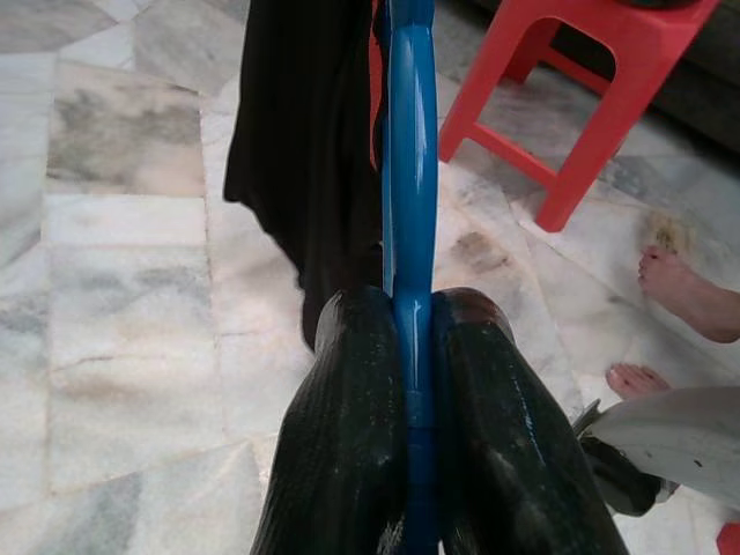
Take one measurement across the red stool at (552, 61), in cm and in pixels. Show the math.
Real span ≈ 29.7 cm
Endpoints: (493, 20), (637, 119)
Span in the image = √((637 - 493)² + (119 - 20)²) = 175 px
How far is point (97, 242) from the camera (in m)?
0.855
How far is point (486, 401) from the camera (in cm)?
6.1
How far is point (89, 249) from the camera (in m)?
0.848
